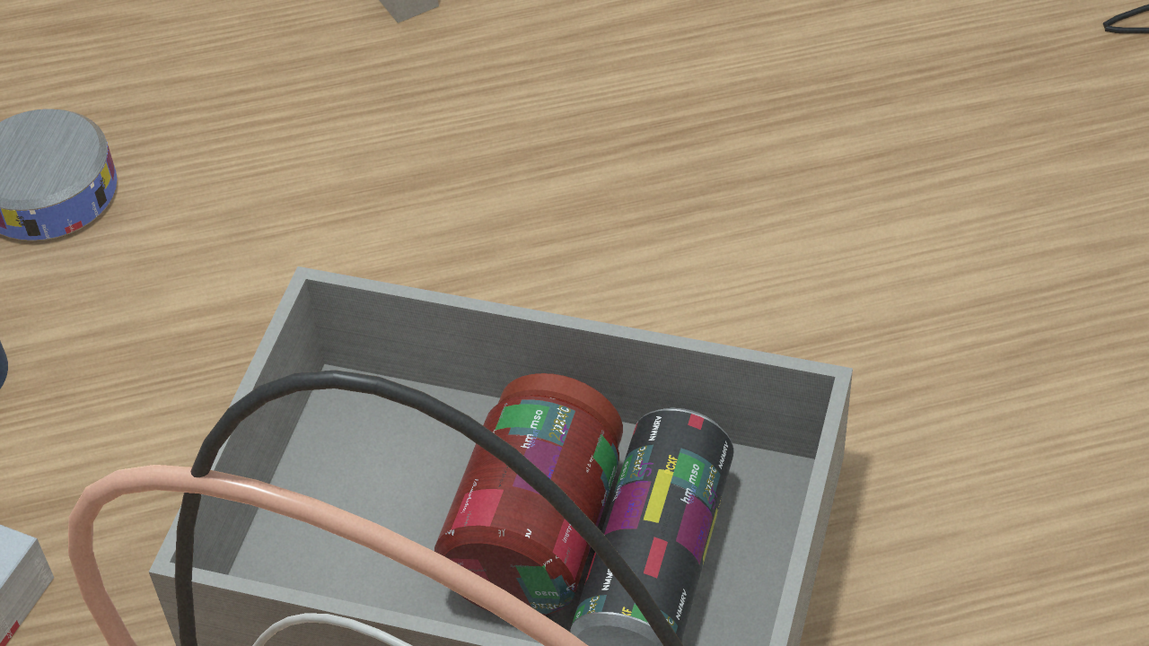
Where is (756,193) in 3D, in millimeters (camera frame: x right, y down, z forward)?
(109, -78, 1187)

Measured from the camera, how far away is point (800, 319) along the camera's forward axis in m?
1.12

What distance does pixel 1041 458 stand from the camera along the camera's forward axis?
105.3 cm

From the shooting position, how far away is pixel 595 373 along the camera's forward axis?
1.05m

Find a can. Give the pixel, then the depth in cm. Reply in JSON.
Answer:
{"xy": [52, 174], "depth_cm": 117.3}

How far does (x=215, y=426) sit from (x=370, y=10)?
0.68 m

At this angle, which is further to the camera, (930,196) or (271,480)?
(930,196)

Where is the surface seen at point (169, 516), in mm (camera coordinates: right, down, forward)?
(-215, 103, 1052)

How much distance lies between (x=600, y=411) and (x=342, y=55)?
1.270 feet

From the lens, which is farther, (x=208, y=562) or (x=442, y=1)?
(x=442, y=1)

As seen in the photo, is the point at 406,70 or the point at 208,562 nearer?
the point at 208,562

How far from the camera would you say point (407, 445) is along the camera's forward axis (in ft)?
3.52

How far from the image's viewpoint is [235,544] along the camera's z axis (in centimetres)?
102.6

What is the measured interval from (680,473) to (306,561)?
20.1 centimetres

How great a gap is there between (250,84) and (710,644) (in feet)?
1.65

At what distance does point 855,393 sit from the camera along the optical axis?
1086 mm

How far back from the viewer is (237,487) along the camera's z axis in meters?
0.69

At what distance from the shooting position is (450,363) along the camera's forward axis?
1079mm
